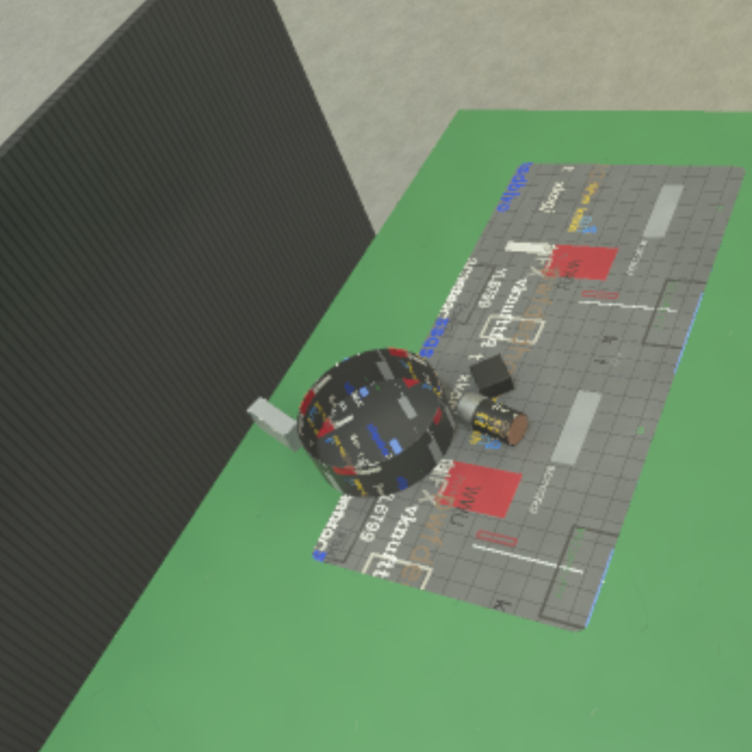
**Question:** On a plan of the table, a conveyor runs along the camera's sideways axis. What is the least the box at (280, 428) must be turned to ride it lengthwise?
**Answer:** 46°.

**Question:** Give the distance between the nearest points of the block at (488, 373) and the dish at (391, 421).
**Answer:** 31 mm.

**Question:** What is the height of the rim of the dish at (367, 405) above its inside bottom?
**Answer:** 46 mm.

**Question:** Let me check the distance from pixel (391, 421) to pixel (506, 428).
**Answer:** 136 mm.

